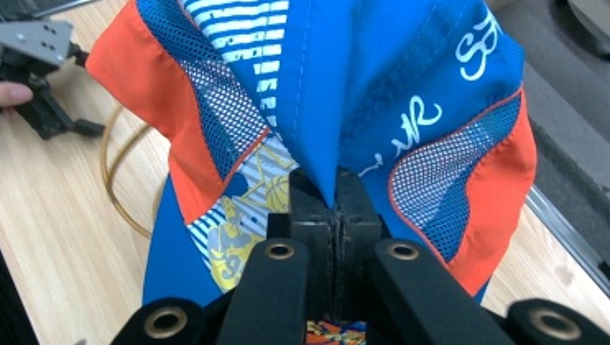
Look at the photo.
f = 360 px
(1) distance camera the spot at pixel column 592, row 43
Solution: 62.8 inches.
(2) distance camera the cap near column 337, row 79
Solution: 3.6 inches.
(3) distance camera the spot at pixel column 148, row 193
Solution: 16.9 inches.
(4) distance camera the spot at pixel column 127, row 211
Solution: 16.4 inches.
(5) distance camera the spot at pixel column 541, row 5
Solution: 64.6 inches.
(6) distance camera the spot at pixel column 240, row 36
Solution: 3.6 inches.
